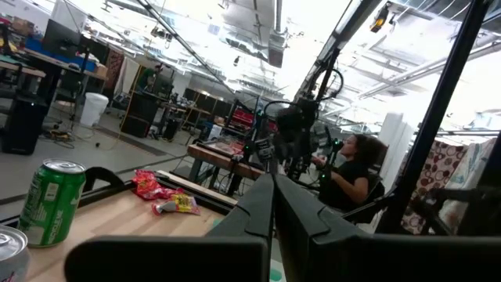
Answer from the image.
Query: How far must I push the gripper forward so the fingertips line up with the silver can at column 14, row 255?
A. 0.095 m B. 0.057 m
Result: B.
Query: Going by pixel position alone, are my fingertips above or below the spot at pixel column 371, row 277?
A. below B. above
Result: B.
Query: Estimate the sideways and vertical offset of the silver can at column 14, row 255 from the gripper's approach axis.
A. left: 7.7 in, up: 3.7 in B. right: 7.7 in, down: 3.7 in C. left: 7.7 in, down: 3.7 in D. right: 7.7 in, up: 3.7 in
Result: C.
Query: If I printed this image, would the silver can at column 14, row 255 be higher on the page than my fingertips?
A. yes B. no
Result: B.
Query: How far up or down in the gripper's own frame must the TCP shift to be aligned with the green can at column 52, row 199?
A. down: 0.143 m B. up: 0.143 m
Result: A.
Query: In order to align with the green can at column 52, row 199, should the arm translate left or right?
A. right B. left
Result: B.
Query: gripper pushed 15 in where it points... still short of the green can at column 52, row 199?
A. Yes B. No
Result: B.
